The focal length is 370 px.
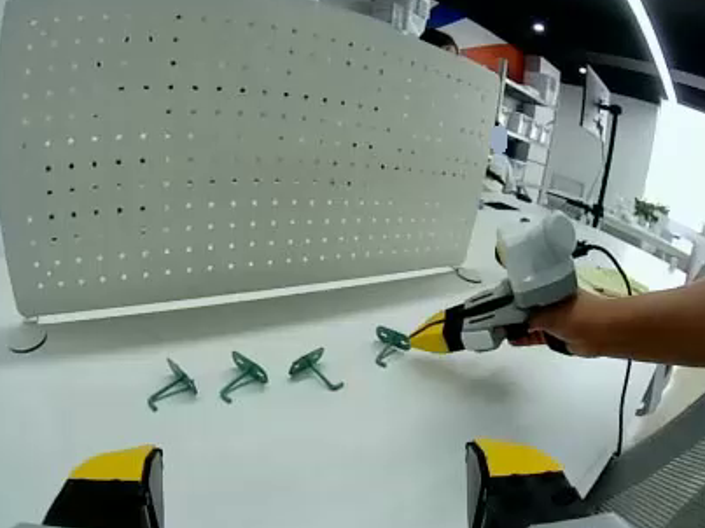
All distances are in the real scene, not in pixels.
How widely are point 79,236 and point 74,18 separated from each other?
232 mm

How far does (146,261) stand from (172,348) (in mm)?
105

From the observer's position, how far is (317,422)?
0.940 feet

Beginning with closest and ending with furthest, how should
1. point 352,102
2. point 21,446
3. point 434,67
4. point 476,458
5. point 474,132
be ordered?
point 476,458, point 21,446, point 352,102, point 434,67, point 474,132

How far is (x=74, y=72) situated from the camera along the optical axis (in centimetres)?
24.3

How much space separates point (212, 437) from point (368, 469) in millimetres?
122

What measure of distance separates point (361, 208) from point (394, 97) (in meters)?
0.162

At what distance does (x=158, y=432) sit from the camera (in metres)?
0.236

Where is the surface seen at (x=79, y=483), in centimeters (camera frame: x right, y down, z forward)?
(-6.9, 5.7, 6.3)

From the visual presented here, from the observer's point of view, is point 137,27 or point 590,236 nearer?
point 137,27

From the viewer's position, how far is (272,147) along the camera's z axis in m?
0.398

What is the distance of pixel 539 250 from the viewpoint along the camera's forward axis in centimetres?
28.6

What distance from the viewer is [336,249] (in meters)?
0.508

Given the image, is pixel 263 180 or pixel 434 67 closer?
pixel 263 180

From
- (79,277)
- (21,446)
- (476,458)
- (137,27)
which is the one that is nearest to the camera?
(476,458)

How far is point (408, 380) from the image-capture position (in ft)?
1.177

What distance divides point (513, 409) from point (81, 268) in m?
0.480

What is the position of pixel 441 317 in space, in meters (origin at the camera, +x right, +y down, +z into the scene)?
(0.094, 0.055, 0.375)

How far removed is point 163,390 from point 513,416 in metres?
0.330

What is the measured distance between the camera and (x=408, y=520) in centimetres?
20.8

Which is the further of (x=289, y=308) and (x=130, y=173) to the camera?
(x=289, y=308)

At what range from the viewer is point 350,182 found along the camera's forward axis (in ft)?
1.568

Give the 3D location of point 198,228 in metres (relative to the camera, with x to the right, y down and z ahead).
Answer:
(-0.171, -0.041, 0.386)
